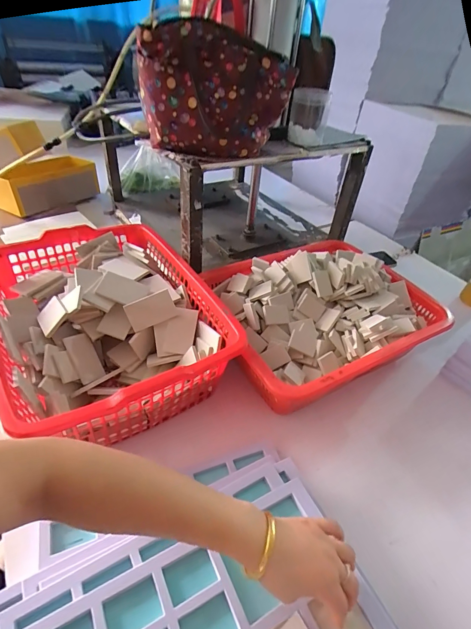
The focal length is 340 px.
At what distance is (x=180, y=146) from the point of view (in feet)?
2.124

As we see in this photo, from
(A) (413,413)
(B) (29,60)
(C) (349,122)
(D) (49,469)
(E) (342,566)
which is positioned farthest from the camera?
(B) (29,60)

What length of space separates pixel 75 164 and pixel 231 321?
963 mm

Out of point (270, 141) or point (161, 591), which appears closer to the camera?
point (161, 591)

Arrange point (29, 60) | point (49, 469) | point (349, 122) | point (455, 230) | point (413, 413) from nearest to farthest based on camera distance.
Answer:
1. point (49, 469)
2. point (413, 413)
3. point (349, 122)
4. point (455, 230)
5. point (29, 60)

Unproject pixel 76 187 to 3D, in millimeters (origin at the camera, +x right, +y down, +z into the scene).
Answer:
(-535, -429, 1151)

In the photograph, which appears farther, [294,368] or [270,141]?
[270,141]

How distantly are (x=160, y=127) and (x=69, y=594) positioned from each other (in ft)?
2.285

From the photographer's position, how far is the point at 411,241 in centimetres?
130.4

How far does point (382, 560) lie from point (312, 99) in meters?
0.816

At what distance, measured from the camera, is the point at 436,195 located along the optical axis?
47.51 inches

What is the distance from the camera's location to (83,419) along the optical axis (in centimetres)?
43.8

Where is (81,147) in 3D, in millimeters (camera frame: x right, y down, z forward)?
(-713, -774, 1581)

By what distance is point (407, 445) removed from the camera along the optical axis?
24.60 inches

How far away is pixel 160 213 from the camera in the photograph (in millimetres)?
1074

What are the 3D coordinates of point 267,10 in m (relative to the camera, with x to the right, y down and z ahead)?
(0.057, -0.533, 0.599)

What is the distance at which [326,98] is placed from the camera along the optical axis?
71.2cm

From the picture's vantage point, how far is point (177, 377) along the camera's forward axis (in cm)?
47.7

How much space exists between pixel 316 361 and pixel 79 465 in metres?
0.461

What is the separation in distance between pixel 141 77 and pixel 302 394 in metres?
0.548

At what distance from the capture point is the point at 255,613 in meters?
0.369

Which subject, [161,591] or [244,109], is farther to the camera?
[244,109]

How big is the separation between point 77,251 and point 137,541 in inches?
24.20
